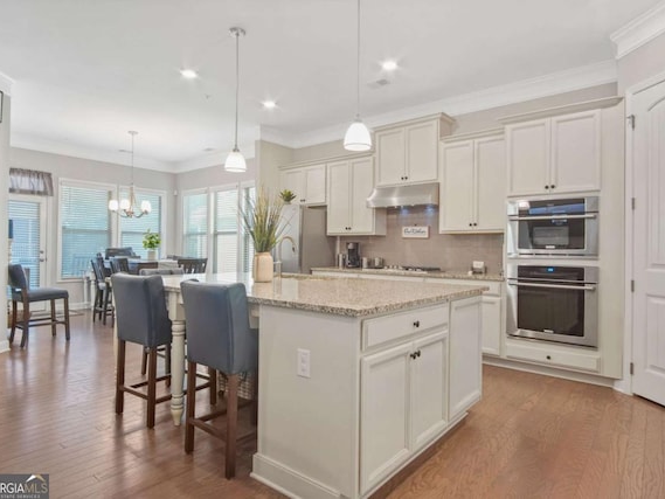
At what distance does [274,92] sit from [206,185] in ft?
13.0

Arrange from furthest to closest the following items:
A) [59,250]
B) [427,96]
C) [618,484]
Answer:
[59,250] > [427,96] > [618,484]

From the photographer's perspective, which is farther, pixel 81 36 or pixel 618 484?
pixel 81 36

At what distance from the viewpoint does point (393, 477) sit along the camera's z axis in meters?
2.02

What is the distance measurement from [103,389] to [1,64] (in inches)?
133

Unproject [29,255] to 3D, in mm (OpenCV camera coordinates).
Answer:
(-5005, 97, 6997)

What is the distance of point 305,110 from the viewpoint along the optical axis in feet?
17.4

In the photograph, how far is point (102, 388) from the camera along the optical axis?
133 inches

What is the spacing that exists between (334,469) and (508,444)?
48.4 inches

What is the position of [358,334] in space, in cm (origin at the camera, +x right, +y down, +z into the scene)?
(11, 36, 171)

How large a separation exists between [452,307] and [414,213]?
2.89 m

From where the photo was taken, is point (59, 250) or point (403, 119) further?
point (59, 250)

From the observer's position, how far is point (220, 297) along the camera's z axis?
81.6 inches

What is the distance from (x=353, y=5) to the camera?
9.78 ft

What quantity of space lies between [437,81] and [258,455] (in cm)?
383

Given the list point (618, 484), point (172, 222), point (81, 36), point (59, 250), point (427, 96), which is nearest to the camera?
point (618, 484)

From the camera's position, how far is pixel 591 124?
3417 millimetres

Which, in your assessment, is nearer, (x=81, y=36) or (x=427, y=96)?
(x=81, y=36)

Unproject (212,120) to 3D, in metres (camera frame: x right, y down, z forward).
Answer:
(-1.70, -1.83, 5.89)

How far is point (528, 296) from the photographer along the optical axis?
148 inches

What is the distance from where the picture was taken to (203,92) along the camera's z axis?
4.80 metres

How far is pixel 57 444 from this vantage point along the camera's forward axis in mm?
2420

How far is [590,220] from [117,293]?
12.3 feet
